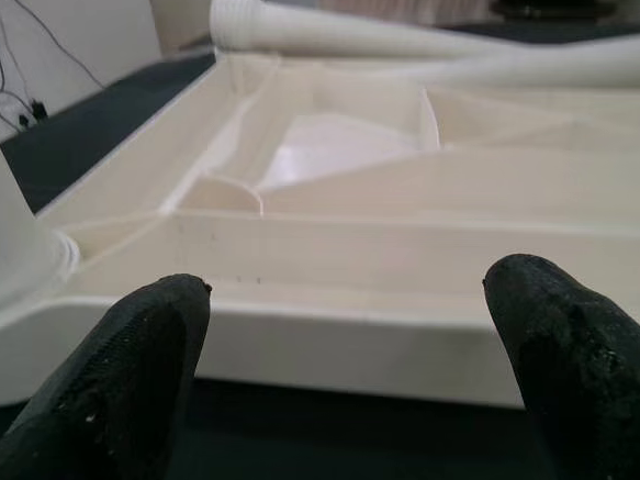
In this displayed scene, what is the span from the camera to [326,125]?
0.30 meters

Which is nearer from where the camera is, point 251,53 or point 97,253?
point 97,253

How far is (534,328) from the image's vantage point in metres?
0.08

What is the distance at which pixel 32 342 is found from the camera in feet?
0.41

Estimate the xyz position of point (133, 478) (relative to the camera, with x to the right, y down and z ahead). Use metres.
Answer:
(-0.028, 0.035, 0.065)

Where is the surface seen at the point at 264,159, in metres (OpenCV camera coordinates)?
(-0.033, -0.048, 0.267)

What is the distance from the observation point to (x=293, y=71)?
0.31 meters

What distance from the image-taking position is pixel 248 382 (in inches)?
4.98

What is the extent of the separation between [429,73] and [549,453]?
0.809 feet

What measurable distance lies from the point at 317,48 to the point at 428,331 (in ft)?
0.91

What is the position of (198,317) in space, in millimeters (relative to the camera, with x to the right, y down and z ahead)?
(-25, 16, 90)

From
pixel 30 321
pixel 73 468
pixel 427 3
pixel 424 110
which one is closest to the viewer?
pixel 73 468

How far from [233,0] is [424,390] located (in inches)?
12.58

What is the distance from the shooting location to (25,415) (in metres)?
0.06

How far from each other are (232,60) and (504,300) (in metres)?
0.29

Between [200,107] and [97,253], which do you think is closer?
[97,253]

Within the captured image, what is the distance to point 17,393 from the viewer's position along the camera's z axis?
0.440 ft

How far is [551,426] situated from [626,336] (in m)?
0.02

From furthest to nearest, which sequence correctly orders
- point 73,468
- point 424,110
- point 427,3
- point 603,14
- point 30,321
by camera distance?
point 427,3
point 603,14
point 424,110
point 30,321
point 73,468

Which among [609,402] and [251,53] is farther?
[251,53]

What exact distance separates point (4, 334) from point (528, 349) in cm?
13.2

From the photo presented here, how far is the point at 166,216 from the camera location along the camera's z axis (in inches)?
6.16

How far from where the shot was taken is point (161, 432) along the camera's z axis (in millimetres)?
72
